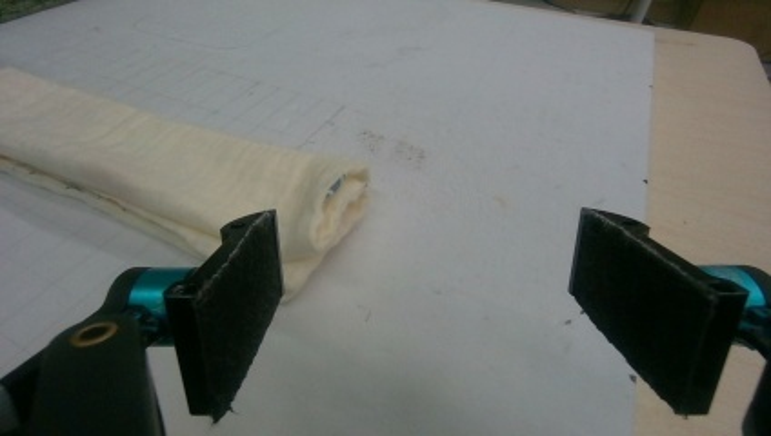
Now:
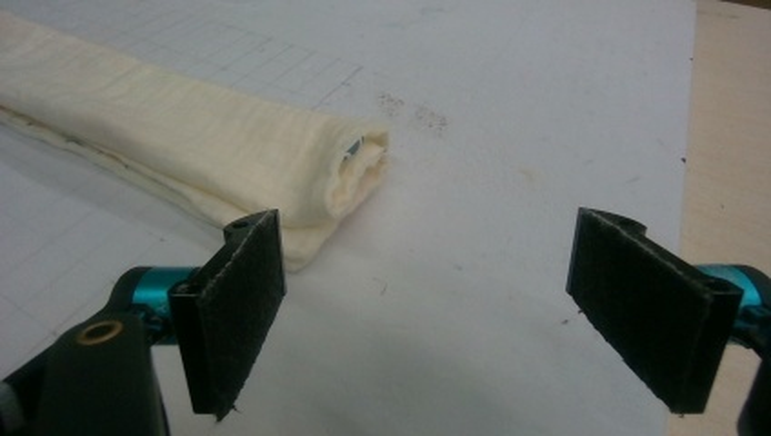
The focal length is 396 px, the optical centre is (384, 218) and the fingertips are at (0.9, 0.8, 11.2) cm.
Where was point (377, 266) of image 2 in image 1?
[361, 294]
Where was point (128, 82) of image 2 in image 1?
[125, 130]
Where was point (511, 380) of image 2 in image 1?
[490, 395]
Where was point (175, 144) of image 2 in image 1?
[170, 187]
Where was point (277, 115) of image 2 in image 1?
[265, 155]
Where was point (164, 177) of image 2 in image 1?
[160, 218]
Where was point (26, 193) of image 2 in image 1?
[28, 238]
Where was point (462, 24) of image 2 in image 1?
[438, 61]
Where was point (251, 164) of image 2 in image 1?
[242, 203]
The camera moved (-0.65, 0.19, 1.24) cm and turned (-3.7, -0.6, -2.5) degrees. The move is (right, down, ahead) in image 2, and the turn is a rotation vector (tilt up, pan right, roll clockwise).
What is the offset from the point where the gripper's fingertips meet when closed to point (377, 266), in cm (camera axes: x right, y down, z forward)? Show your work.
Match in image 1: (361, 294)
Lens distortion: small
Corrected for the turn = (361, 294) rotated by (3.7, 0.6, 2.5) degrees = (363, 267)
Shift in x = 363 - 377 = -14 px
Pixels from centre = 363 - 384 = -21 px
Depth = (focal length * move right - pixels from centre * move ahead) / shift = (396 * (-0.65) - (-21) * 1.24) / (-14) = (-257.4 - (-26.04)) / (-14) = -231.36 / (-14) = 16.5 cm
Right of the camera = (x - centre x) * depth / focal length = (377 - 384) * 16.5 / 396 = -0.3 cm
Down from the camera = (y - centre y) * depth / focal length = (266 - 218) * 16.5 / 396 = 2.0 cm
From the fingertips = (right, down, depth) - fingertips = (-0.3, 2.0, 16.5) - (0.9, 0.8, 11.2) = (-1.2, 1.2, 5.3) cm
Is that point where the fingertips would close? no
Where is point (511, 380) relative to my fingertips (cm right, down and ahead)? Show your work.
Match in image 1: (490, 395)
Lens distortion: small
Corrected for the turn = (490, 395) rotated by (3.7, 0.6, 2.5) degrees = (484, 370)
Shift in x = 484 - 511 = -27 px
Pixels from centre = 484 - 384 = 100 px
Depth = (focal length * move right - pixels from centre * move ahead) / shift = (396 * (-0.65) - 100 * 1.24) / (-27) = (-257.4 - 124) / (-27) = -381.4 / (-27) = 14.1 cm
Right of the camera = (x - centre x) * depth / focal length = (511 - 384) * 14.1 / 396 = 4.5 cm
Down from the camera = (y - centre y) * depth / focal length = (380 - 218) * 14.1 / 396 = 5.8 cm
From the fingertips = (right, down, depth) - fingertips = (4.5, 5.8, 14.1) - (0.9, 0.8, 11.2) = (3.6, 5.0, 2.9) cm
Is that point where the fingertips would close? no
